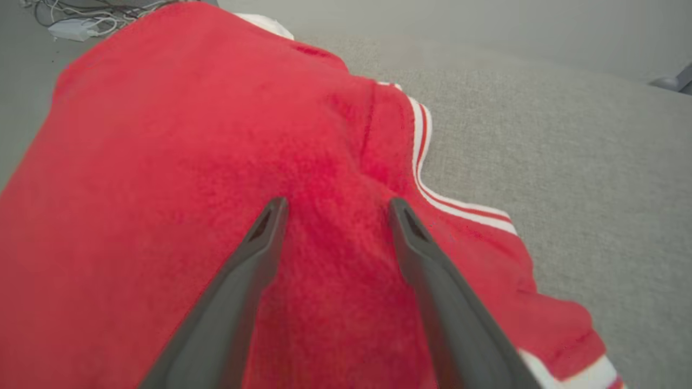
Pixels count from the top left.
[request] distance from camera to the surface at (376, 142)?
[reply] approximately 0.125 metres
[request] distance from camera to the surface at (436, 143)?
[reply] approximately 0.171 metres
[request] At what distance from the camera does the surface at (212, 21) appear?
[reply] approximately 0.167 metres
